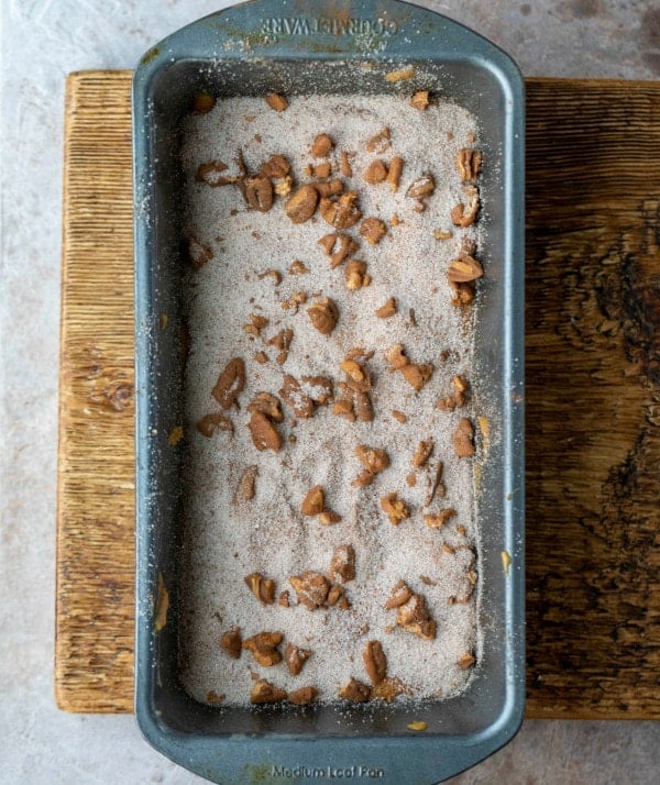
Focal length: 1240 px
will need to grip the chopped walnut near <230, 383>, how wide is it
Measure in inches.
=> Roughly 0.3 in.
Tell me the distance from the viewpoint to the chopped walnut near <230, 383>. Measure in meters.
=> Somewhere near 0.406 m.
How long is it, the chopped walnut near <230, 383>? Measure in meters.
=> Somewhere around 0.017 m.
